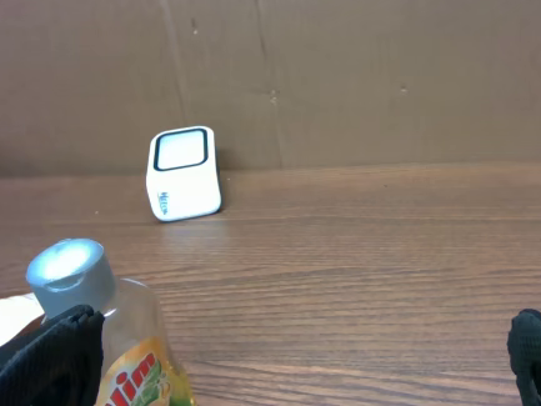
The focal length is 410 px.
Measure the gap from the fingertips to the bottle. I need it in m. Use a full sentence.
Measured from the fingertips, the bottle is 0.130m away.
